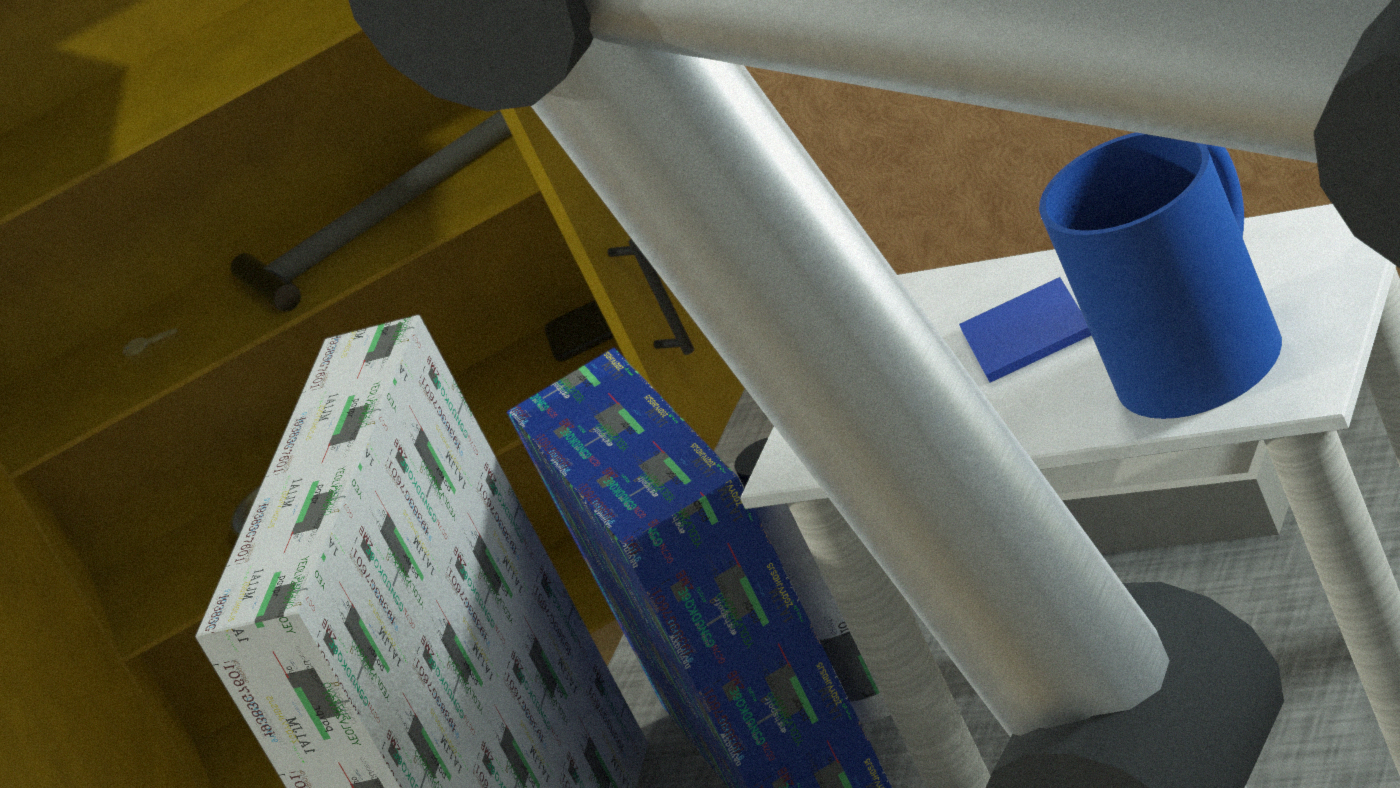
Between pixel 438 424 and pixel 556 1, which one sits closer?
pixel 556 1

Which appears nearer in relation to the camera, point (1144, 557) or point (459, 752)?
point (459, 752)

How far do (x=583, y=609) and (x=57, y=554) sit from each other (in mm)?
544

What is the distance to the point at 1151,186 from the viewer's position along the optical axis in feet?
5.38

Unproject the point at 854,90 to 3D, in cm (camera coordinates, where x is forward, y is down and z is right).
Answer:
(219.4, -17.4, 8.9)

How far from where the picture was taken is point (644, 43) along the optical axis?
133.6 cm

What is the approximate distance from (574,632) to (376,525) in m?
0.21

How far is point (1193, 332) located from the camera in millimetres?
1597

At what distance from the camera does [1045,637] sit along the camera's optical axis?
1454mm

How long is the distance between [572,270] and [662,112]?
2.45m

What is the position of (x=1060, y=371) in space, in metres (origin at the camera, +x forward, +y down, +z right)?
(1.688, -0.010, 0.159)

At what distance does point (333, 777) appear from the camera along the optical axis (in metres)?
1.73

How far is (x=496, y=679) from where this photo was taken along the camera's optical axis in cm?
184.4

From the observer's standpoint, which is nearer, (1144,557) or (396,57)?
(396,57)

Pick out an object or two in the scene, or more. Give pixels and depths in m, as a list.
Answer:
- mug (1163, 272): 1.581 m

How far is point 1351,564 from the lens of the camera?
64.10 inches

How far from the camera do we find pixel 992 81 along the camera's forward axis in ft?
4.13

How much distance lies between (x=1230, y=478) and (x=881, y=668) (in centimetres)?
25.8
